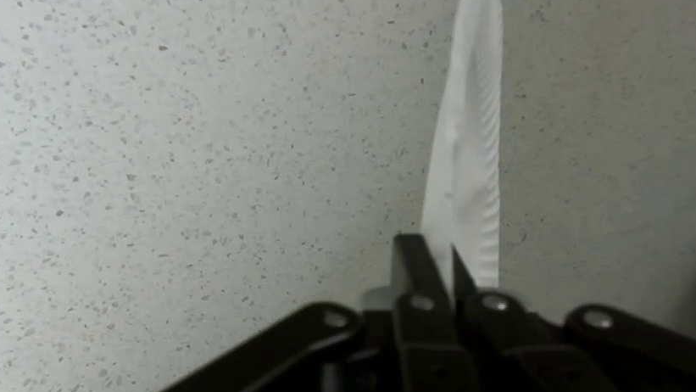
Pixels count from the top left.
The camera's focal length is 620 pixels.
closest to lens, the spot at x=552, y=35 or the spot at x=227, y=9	spot at x=227, y=9
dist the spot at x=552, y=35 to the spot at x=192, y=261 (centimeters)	28
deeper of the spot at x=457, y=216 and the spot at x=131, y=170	spot at x=131, y=170
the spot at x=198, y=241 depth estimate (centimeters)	36
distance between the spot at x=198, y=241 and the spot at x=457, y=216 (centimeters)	22
